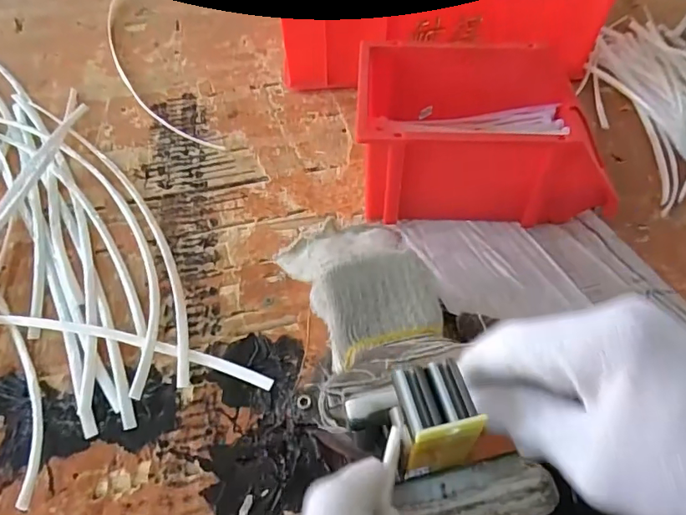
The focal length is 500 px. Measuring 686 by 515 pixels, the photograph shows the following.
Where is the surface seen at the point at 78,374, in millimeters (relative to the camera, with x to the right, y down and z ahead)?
(-219, 97, 415)

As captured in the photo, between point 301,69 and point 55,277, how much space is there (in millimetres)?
372

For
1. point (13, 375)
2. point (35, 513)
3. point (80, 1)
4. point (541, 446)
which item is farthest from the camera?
point (80, 1)

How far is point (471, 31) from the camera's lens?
606 mm

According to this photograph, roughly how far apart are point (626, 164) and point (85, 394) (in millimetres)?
601

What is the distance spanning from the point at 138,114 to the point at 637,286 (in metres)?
0.593

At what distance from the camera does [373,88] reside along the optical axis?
0.549 metres

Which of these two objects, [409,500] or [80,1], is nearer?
[409,500]

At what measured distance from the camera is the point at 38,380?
0.415 meters

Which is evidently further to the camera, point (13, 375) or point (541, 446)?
point (13, 375)

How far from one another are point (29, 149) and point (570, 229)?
0.607m

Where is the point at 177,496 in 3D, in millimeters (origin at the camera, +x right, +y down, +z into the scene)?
(-121, 174, 367)

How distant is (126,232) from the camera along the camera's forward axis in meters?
0.516

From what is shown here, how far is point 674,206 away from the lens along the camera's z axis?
0.538 metres

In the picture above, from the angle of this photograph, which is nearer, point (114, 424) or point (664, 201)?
point (114, 424)

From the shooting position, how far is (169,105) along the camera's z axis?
64.3 cm

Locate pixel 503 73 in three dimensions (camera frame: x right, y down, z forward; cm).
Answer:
(17.6, -20.3, 55.2)

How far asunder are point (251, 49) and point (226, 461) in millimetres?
573

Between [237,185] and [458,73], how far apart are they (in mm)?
274

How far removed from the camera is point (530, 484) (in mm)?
252

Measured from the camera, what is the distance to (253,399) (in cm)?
40.8

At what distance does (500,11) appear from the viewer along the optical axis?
1.963ft

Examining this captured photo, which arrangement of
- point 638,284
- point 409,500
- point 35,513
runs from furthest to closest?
point 638,284, point 35,513, point 409,500
